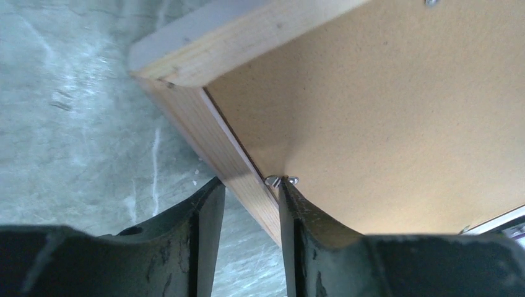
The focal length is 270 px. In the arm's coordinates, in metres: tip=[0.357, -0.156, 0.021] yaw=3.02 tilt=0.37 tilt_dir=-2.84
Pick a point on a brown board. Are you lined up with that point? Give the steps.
Brown board: at (374, 111)
Going straight down, the gripper lands at: (250, 181)
Gap right in the picture ≈ 0.067 m
Gap up in the picture ≈ 0.035 m
Picture right, in the arm's axes = (cos(yaw), sin(yaw)) = (cos(3.02), sin(3.02)) = (-0.993, 0.121)
Picture up, in the arm's axes = (-sin(yaw), cos(yaw)) = (-0.121, -0.993)
Move = gap right × picture right + gap up × picture up = 0.067 × (-0.993, 0.121) + 0.035 × (-0.121, -0.993) = (-0.071, -0.027) m
New position = tip + move = (0.357, -0.156) + (-0.071, -0.027) = (0.286, -0.183) m
Length of the move = √((-0.071)² + (-0.027)²) = 0.076 m
Lined up (within 0.02 m)? 0.076 ≥ 0.02, so no
